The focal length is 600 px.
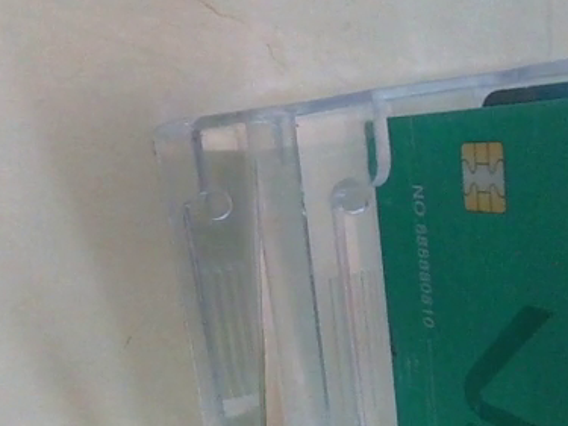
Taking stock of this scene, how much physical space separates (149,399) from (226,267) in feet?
0.12

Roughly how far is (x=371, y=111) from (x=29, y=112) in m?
0.07

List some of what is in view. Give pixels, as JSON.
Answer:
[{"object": "clear divider", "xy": [264, 279]}, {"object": "green card", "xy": [518, 355]}]

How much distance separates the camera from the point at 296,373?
0.13 metres

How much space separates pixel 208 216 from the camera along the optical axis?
129 mm

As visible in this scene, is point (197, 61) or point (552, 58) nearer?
point (197, 61)

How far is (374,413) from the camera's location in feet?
0.45

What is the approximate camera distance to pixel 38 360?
12.8 centimetres

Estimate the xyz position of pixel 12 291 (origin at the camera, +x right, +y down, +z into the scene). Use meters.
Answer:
(-0.059, 0.017, 0.125)

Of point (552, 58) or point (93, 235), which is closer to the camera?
point (93, 235)

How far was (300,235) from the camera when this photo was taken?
0.427ft

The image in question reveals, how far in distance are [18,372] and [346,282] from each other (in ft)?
0.25

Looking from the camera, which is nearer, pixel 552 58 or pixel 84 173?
pixel 84 173

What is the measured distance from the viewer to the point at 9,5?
11.8 cm

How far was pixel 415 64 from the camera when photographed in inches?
5.54

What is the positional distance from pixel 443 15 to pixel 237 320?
0.08 metres

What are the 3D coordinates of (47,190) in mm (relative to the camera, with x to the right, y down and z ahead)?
(-50, -5, 124)

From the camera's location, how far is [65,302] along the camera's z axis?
128 mm
